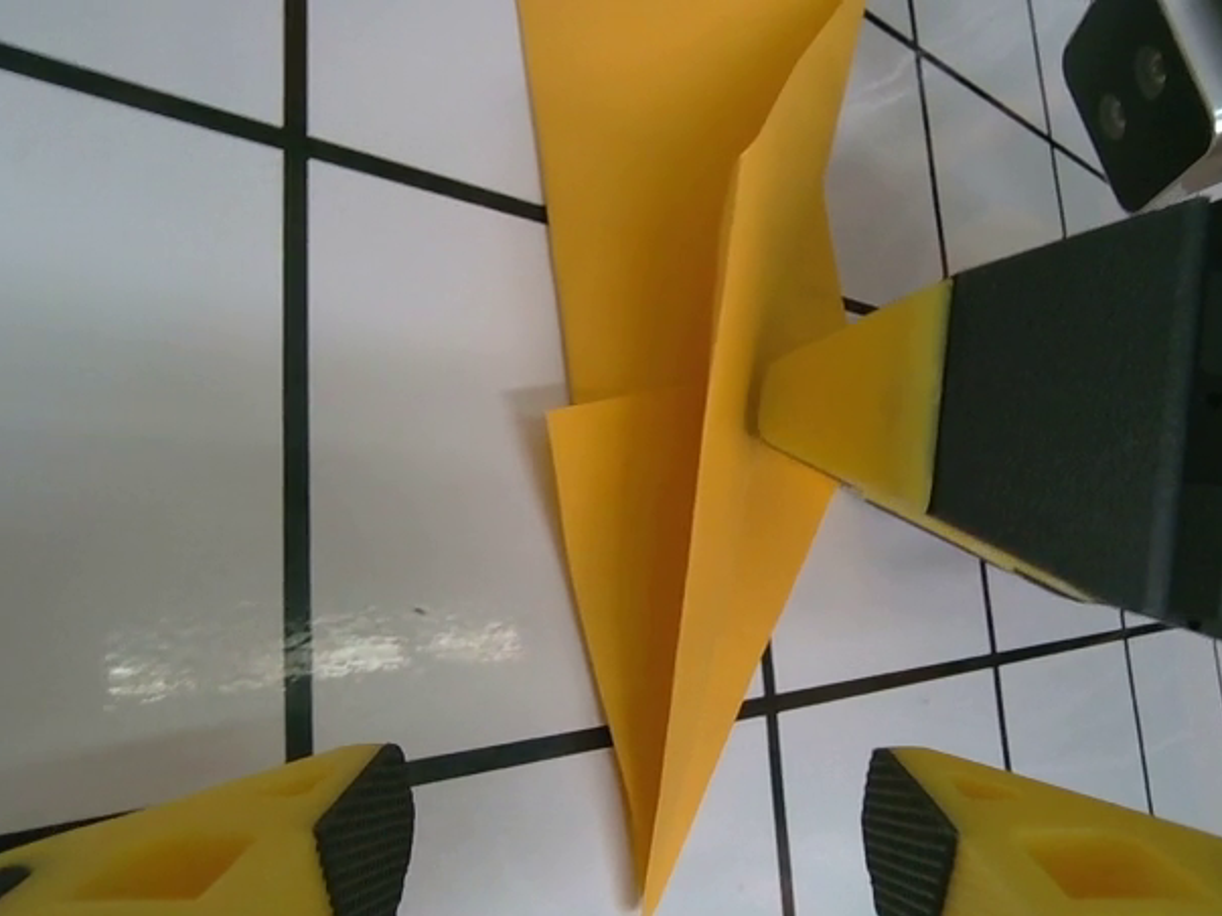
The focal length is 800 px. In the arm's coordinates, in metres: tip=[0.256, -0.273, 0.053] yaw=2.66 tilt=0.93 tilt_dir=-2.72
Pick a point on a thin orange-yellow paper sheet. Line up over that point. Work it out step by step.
Thin orange-yellow paper sheet: at (685, 116)
Spot straight below the gripper: (450, 751)
Offset right in the image: about 0.049 m
Offset up in the image: about 0.139 m
Image right, in the arm's axes = (cos(yaw), sin(yaw)) = (cos(2.66), sin(2.66)) = (-0.886, 0.463)
Image up, in the arm's axes = (-sin(yaw), cos(yaw)) = (-0.463, -0.886)
Move = offset right * image right + offset up * image up = 0.049 * (-0.886, 0.463) + 0.139 * (-0.463, -0.886) = (-0.108, -0.100) m
New position = tip + move = (0.256, -0.273) + (-0.108, -0.100) = (0.148, -0.373) m
Distance to move = sqrt((-0.108)^2 + (-0.100)^2) = 0.147 m
Lined up already (within 0.02 m)? 0.147 >= 0.02, so no
